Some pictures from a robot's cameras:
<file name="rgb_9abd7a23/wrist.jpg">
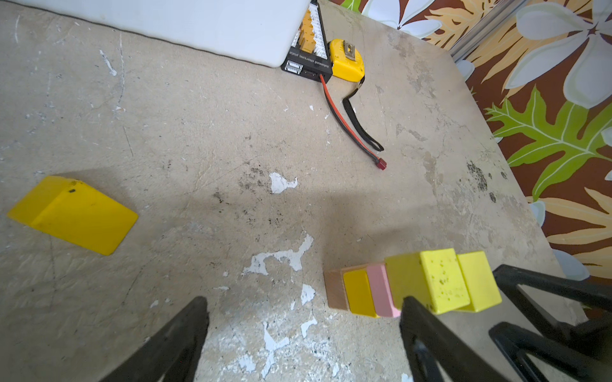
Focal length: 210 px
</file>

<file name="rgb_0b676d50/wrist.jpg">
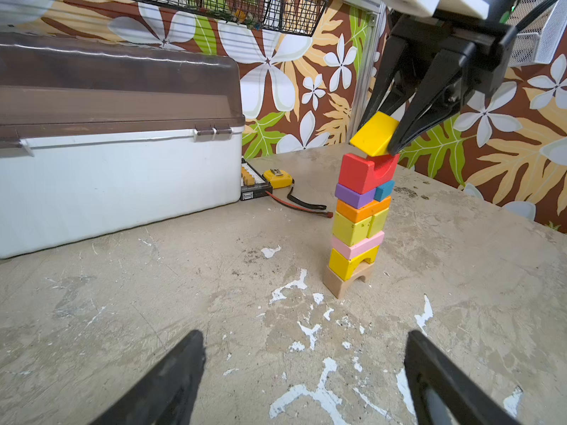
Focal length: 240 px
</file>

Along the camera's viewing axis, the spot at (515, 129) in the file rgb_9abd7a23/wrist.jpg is 0.52 m out.
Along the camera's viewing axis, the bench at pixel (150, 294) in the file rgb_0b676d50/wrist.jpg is 0.28 m out.
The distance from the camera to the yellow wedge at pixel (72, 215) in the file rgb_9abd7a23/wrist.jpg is 0.12 m.
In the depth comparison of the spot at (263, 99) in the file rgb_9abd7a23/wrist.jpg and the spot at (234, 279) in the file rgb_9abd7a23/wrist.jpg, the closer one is the spot at (234, 279) in the file rgb_9abd7a23/wrist.jpg.
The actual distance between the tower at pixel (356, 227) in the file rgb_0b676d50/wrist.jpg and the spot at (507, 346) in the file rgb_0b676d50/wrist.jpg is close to 0.22 m.
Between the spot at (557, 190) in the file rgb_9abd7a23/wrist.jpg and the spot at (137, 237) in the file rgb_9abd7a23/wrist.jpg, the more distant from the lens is the spot at (557, 190) in the file rgb_9abd7a23/wrist.jpg.
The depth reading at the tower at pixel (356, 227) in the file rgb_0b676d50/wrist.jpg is 0.24 m.
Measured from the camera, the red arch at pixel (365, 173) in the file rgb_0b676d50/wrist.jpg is 0.21 m away.
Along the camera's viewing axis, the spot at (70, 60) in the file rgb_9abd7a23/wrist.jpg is 0.17 m out.
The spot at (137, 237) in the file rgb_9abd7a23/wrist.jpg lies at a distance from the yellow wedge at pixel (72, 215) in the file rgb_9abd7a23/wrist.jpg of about 0.04 m.
